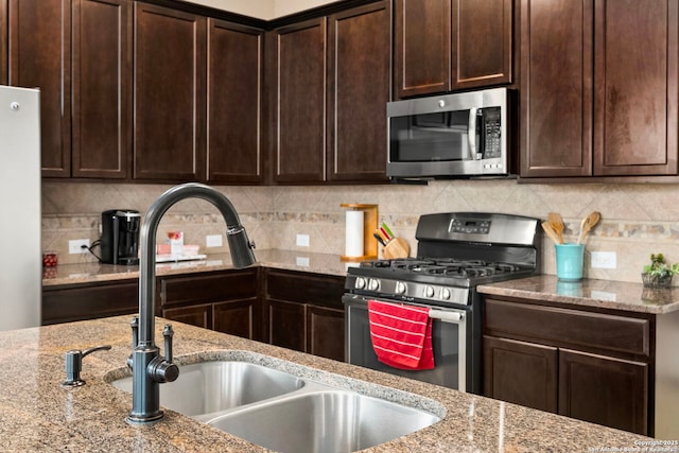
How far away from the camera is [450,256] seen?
3.88 metres

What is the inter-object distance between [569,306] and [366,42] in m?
1.97

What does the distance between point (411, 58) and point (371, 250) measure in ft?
4.11

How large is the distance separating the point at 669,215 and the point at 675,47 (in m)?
0.78

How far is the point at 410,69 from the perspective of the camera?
3.71m

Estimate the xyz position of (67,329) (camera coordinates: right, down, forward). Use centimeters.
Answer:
(-83, 31, 211)

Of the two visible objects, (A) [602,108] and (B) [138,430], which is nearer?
(B) [138,430]

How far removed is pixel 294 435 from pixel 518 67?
7.60ft

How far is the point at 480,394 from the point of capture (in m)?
3.07

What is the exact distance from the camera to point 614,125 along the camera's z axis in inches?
115

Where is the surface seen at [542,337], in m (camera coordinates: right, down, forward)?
(0.84, 0.46, 2.86)

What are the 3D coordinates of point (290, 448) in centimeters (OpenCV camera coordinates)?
(-11, 49, 151)

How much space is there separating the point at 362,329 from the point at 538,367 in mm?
921

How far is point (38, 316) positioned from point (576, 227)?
2.60 meters

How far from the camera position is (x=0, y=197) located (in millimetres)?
3051

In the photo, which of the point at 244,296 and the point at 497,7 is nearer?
the point at 497,7

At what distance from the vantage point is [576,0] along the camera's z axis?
3023mm

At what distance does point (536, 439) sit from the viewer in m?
1.17

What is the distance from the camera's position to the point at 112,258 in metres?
3.94

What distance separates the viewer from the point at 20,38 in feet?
11.3

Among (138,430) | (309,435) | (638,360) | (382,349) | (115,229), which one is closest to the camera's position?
(138,430)

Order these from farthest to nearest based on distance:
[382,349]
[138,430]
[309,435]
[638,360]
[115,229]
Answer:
[115,229] > [382,349] > [638,360] > [309,435] > [138,430]

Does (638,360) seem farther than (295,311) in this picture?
No
